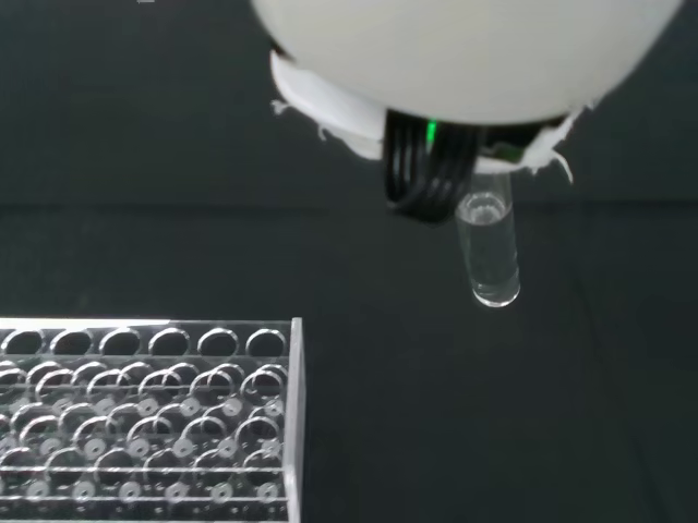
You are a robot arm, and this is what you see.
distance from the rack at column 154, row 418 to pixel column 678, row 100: 45.3 cm.
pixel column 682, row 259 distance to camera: 47.4 cm.
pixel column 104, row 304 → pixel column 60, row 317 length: 2.7 cm.
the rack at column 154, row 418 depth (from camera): 37.8 cm.
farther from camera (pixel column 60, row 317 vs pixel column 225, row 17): Pixel column 225, row 17.
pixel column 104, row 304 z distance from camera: 43.1 cm.
